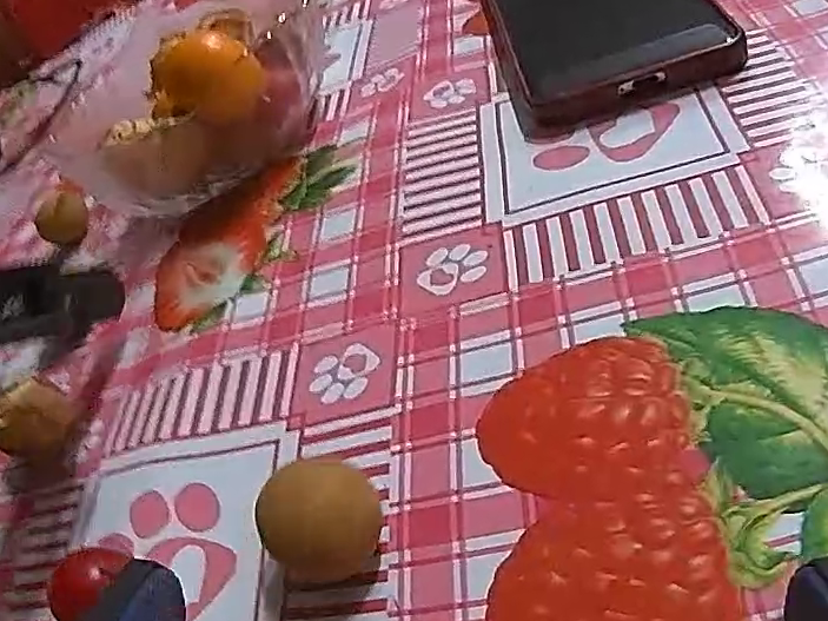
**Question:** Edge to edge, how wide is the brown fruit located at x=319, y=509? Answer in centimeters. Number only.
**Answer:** 2.4

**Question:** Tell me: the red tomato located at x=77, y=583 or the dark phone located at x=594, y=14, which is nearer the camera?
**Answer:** red tomato

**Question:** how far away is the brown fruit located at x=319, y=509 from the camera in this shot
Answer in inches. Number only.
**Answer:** 5.1

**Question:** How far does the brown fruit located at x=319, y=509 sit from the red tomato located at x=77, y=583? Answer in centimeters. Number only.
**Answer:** 6.2

